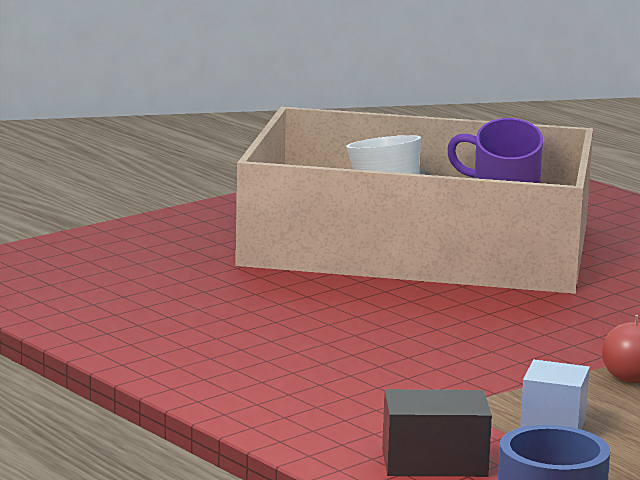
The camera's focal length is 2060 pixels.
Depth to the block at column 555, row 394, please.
around 1.86m
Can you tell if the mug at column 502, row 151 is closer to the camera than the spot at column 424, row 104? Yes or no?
yes
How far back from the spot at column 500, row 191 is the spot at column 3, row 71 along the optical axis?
around 2.99m
